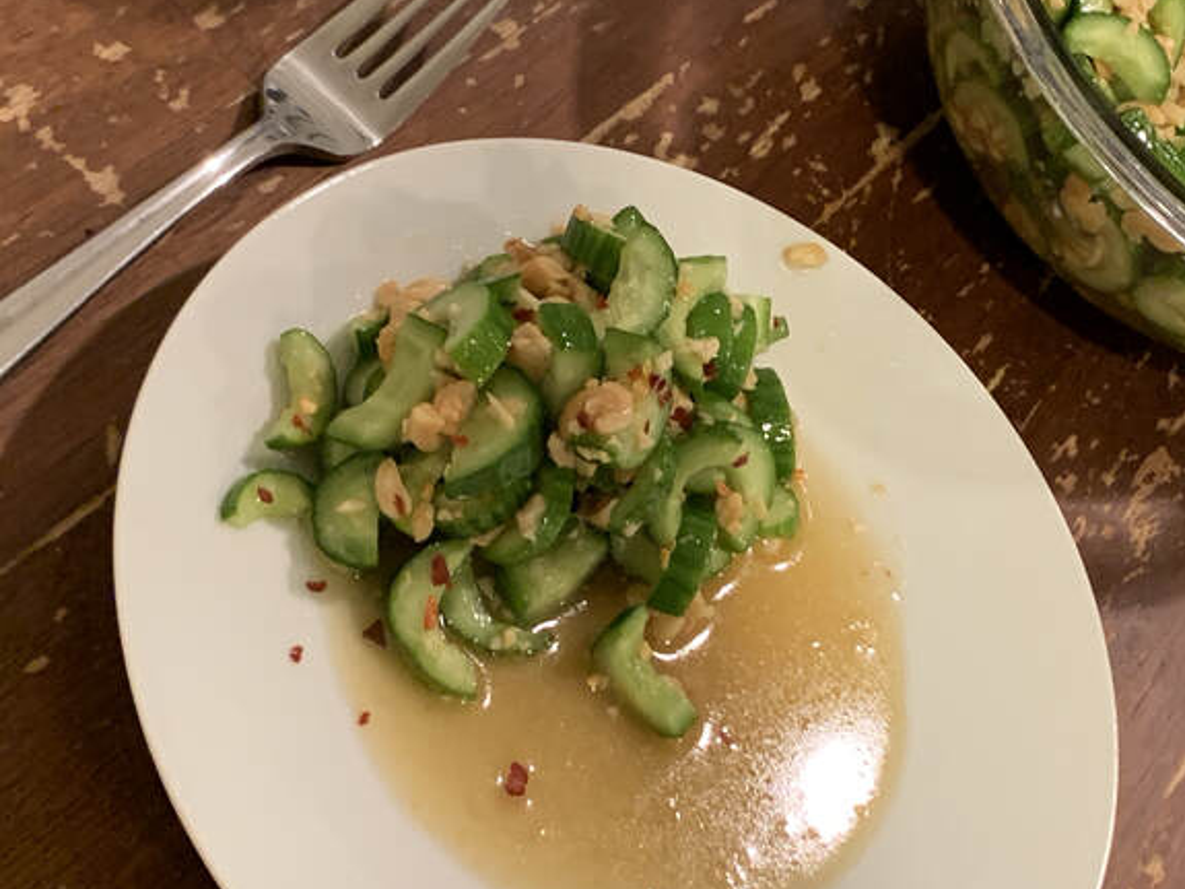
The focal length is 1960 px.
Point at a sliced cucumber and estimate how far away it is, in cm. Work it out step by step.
Location: (427, 619)
Opposite edges: (419, 551), (446, 694)
Apparent span = √((446 − 419)² + (694 − 551)²) = 146 px
True span ≈ 2.9 cm
Depth = focal length × true span ÷ apparent span = 1960 × 2.9 ÷ 146 = 38.9 cm
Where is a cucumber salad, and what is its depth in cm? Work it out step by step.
Location: (538, 452)
Opposite edges: (221, 514), (786, 399)
Apparent span = √((786 − 221)² + (514 − 399)²) = 577 px
True span ≈ 11.7 cm
Depth = focal length × true span ÷ apparent span = 1960 × 11.7 ÷ 577 = 39.7 cm
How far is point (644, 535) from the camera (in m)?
0.410
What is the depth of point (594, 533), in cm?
41.0
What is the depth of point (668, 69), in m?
0.508
